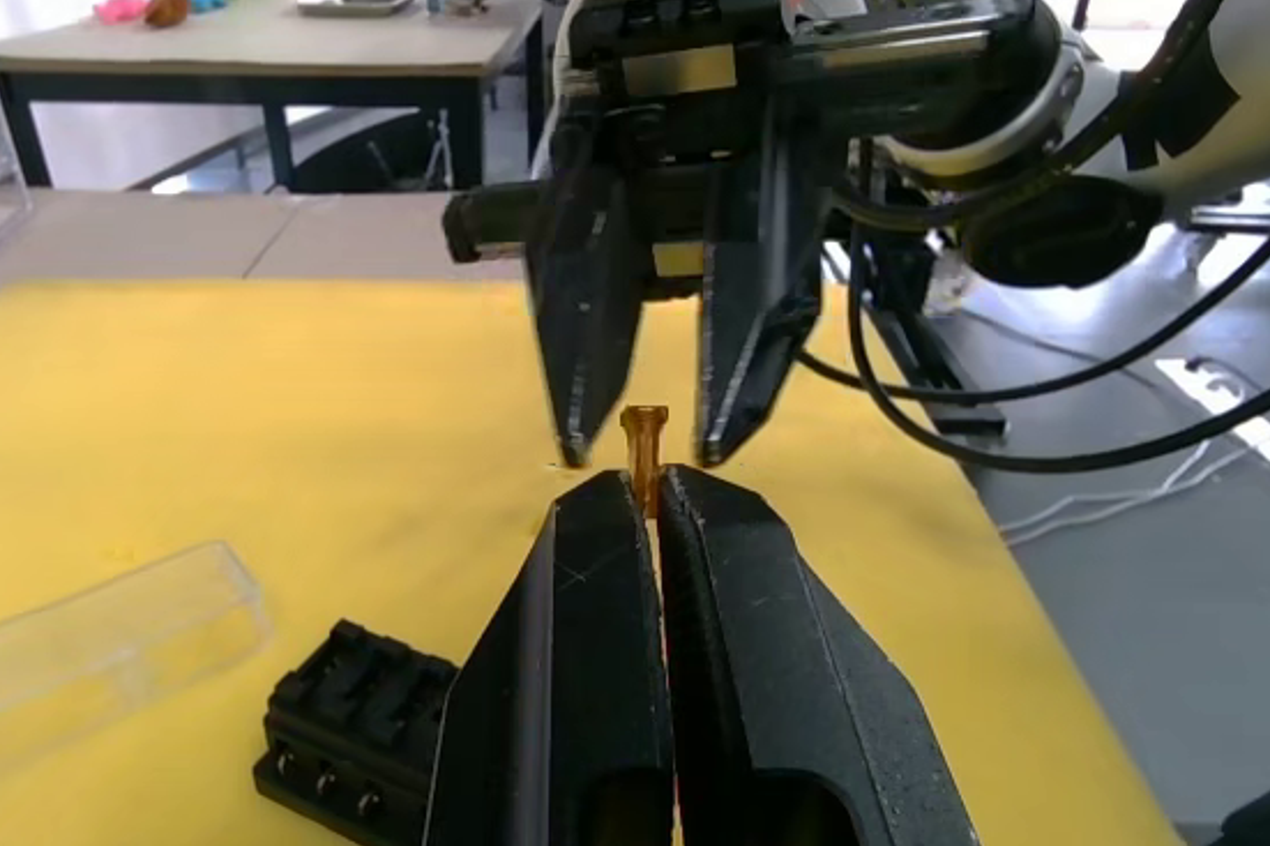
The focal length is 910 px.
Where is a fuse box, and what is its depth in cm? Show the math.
Position in the image: (358, 731)
Edges: (332, 829), (375, 636)
Size in the image = √((375 - 332)² + (829 - 636)²) = 198 px
Physical size ≈ 4.8 cm
Depth = focal length · physical size / size in the image = 910 · 4.8 / 198 = 22.1 cm
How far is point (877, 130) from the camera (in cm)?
15.0
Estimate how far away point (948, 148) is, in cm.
28.5
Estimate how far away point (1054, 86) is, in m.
0.270
